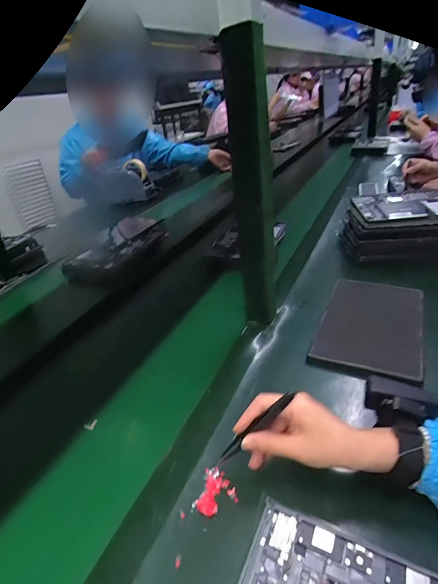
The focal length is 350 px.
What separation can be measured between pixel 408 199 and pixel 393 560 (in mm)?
746

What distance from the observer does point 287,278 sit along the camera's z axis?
0.972 metres

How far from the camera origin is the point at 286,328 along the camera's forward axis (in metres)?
0.606

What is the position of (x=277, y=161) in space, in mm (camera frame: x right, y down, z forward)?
(428, -949, 2565)

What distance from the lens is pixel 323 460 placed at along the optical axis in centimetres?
33.2

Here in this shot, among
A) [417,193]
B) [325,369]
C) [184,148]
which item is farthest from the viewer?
[184,148]

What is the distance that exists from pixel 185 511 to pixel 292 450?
0.128 metres

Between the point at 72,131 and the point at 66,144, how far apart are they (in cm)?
13.2

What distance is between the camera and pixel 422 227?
739 millimetres

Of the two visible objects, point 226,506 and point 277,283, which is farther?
point 277,283

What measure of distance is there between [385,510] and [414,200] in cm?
69.2

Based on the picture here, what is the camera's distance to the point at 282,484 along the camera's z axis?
37.9 cm

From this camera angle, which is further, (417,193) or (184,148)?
(184,148)

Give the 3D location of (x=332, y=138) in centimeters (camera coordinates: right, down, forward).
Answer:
(76.0, -103.1, 236.2)

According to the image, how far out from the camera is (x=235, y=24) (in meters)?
0.401

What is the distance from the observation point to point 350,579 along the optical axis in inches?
11.03

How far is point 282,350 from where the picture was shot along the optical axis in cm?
56.1

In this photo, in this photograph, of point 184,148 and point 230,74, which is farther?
point 184,148

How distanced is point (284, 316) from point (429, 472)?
1.133 feet

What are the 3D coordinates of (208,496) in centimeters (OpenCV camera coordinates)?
(-1.1, 21.4, 36.8)

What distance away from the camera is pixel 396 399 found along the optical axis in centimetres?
35.6

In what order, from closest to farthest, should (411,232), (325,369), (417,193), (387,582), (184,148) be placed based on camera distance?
(387,582) → (325,369) → (411,232) → (417,193) → (184,148)

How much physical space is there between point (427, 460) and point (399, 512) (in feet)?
0.221
